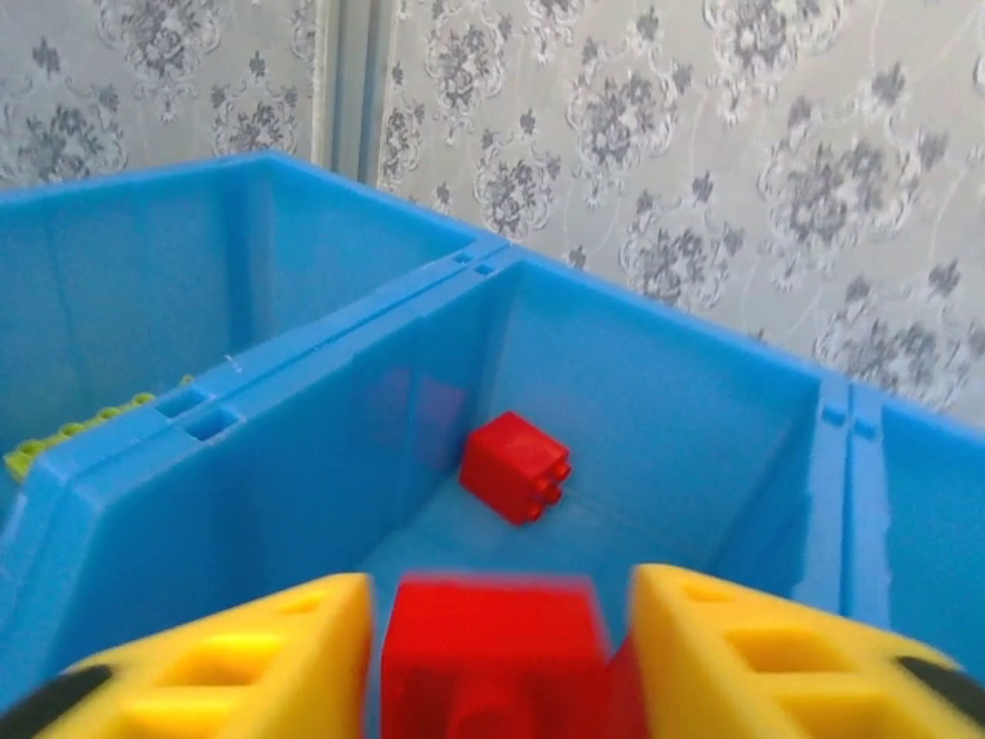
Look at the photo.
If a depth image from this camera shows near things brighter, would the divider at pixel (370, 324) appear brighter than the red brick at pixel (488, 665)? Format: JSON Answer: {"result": "no"}
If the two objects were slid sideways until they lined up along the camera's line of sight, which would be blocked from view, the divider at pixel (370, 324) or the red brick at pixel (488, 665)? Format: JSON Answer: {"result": "the divider"}
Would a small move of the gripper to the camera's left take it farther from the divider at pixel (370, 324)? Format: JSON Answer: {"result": "no"}
